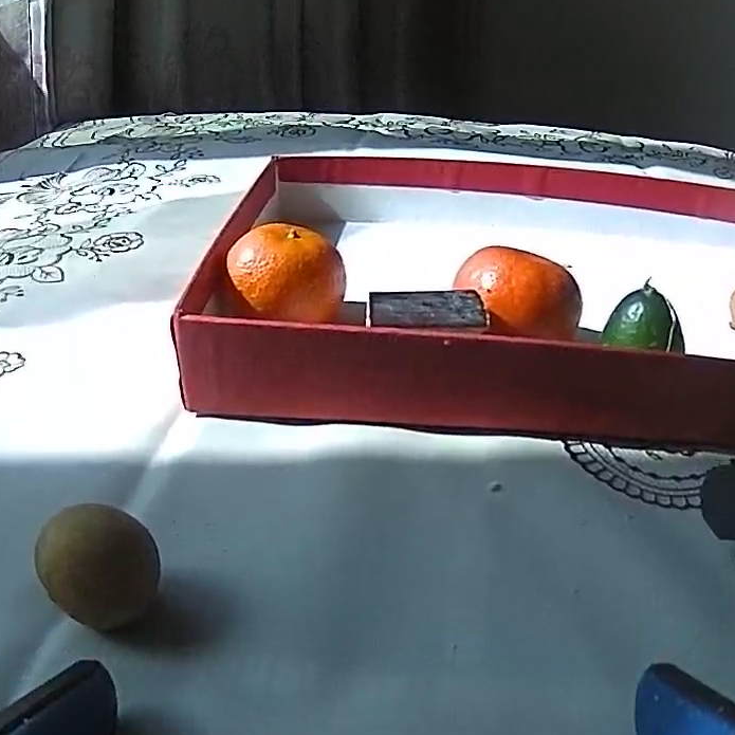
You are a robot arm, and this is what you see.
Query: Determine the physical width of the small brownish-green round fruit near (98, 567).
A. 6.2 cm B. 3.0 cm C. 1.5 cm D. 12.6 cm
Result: B. 3.0 cm
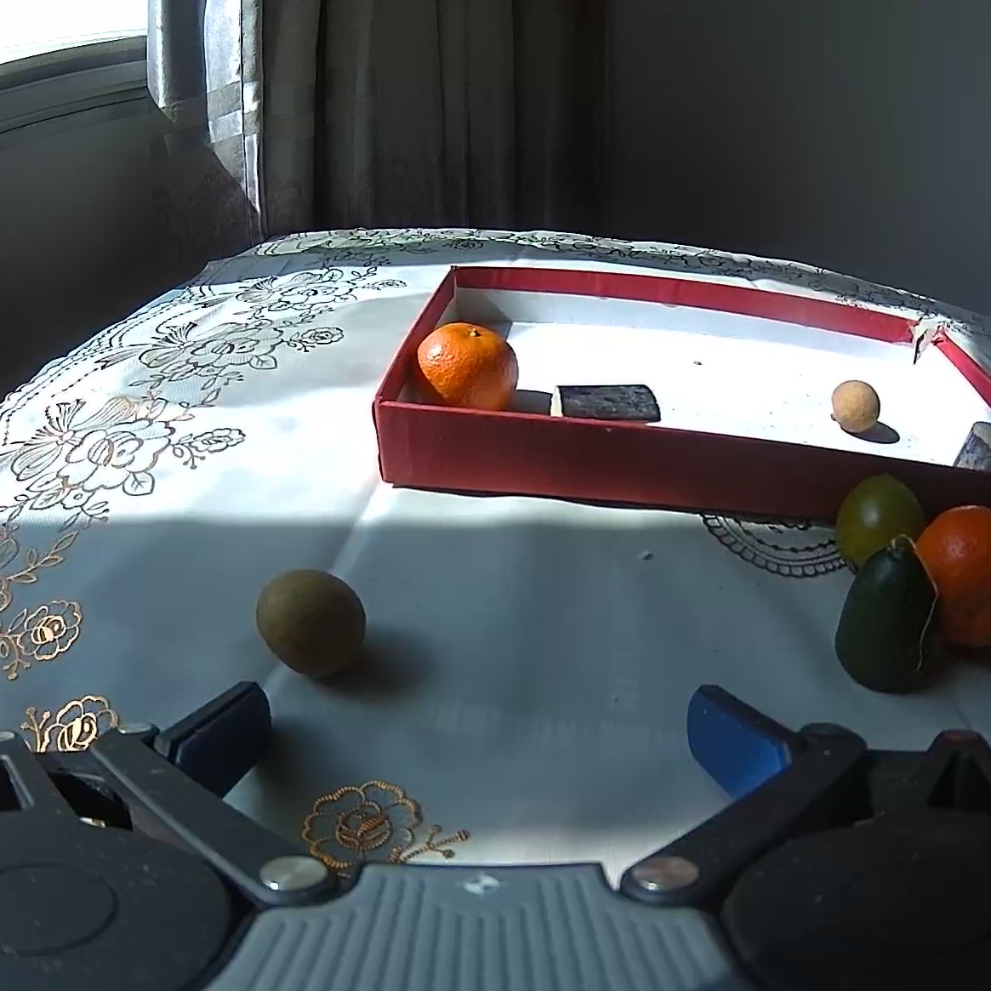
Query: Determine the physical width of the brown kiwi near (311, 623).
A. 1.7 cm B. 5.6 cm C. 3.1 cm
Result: C. 3.1 cm
